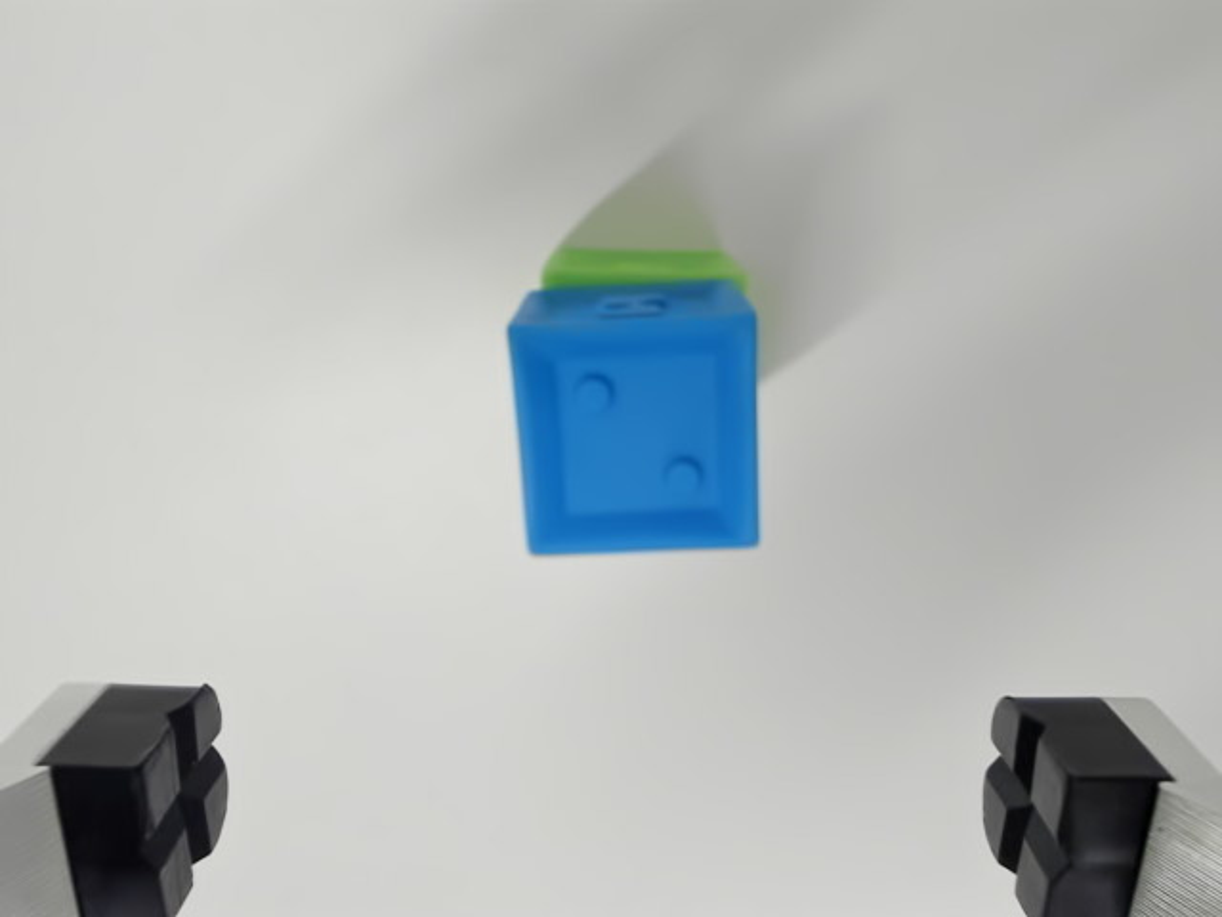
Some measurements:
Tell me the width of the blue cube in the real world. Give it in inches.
2.0 in.
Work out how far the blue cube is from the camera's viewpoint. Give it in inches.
8.3 in.
